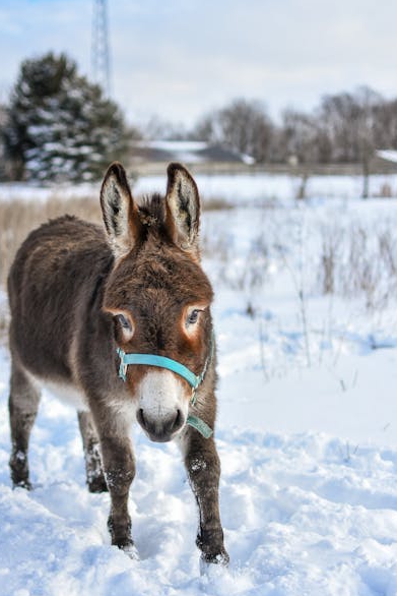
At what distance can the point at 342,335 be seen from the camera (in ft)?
21.6

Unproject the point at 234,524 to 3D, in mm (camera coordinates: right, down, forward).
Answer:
(206, 1313, 3161)

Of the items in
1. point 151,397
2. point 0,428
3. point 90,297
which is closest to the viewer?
point 151,397

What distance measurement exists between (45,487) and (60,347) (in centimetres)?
106

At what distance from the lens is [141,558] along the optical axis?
9.49 ft

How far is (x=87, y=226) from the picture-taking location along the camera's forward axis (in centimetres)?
430

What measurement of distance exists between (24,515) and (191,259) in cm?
176

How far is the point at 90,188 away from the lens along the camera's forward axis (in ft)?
49.4

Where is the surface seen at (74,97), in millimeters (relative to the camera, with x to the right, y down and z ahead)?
(-6722, -10864, 29920)

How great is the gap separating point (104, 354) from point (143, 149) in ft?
172

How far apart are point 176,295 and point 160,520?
160cm

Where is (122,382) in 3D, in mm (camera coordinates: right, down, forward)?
(-376, 419, 2690)

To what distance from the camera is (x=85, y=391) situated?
297 cm

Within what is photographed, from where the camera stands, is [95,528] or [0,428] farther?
[0,428]

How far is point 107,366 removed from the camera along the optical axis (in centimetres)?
279

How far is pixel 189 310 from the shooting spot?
236cm

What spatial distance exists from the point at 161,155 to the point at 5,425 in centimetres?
6685

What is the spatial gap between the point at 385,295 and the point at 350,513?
4.75m

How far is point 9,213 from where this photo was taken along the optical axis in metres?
11.4

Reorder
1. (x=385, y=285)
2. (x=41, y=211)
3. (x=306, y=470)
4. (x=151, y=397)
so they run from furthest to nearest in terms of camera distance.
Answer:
(x=41, y=211) → (x=385, y=285) → (x=306, y=470) → (x=151, y=397)

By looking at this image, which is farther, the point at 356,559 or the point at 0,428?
the point at 0,428

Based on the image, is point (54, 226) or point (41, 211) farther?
point (41, 211)

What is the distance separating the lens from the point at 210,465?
9.09ft
